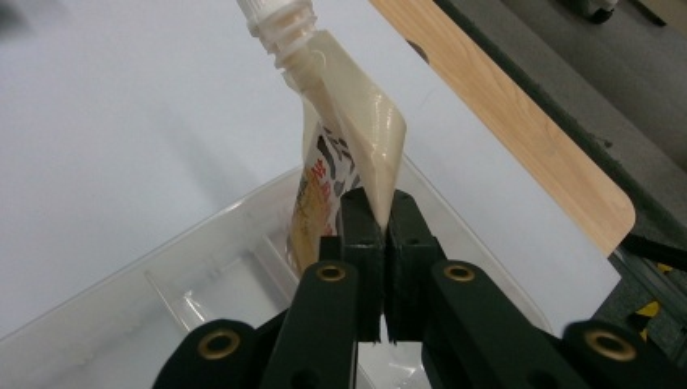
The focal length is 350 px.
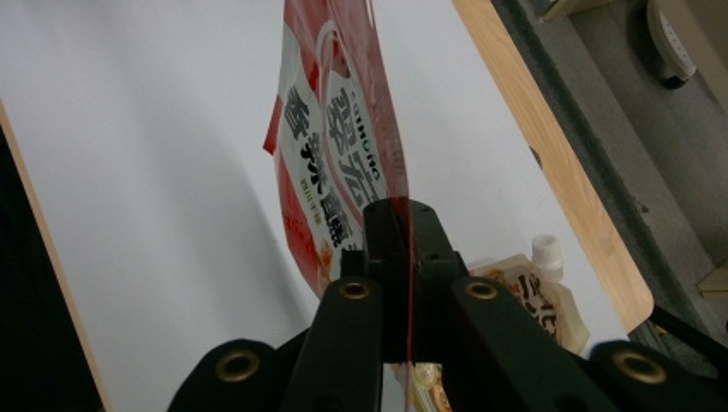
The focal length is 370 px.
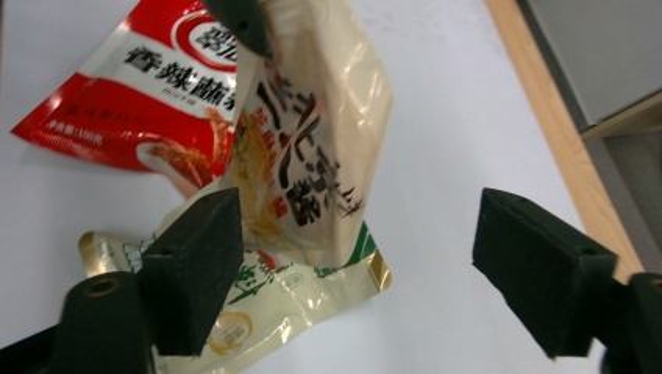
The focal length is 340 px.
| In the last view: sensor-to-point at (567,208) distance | 0.356 m |
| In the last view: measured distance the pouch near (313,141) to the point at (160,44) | 0.260 m |
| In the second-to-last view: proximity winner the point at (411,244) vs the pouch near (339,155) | The point at (411,244) |
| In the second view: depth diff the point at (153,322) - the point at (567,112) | -1.065 m |
